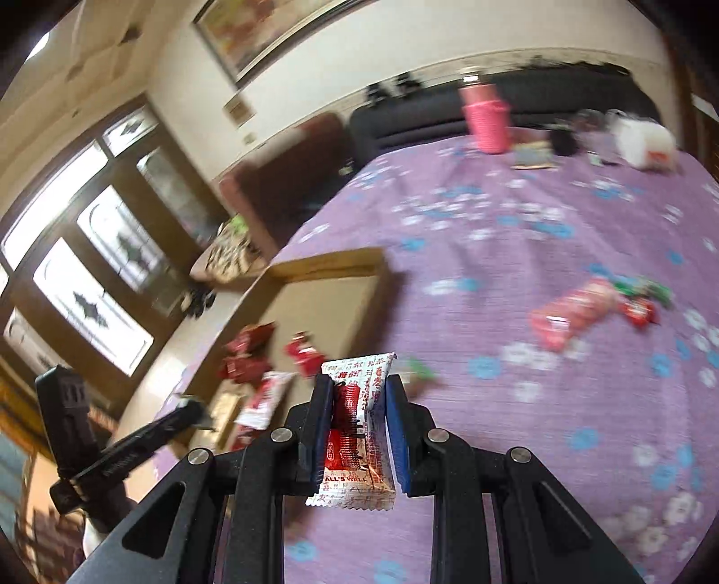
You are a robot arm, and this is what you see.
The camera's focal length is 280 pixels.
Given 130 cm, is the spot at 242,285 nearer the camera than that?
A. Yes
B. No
B.
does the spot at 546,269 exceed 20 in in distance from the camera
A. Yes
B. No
B.
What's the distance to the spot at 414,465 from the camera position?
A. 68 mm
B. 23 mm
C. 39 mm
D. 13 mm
A.
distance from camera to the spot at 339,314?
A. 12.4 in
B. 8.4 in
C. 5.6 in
A.
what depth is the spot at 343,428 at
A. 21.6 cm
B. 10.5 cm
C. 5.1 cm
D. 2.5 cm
B.
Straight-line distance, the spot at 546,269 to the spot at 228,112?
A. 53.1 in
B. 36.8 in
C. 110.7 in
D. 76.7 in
C.
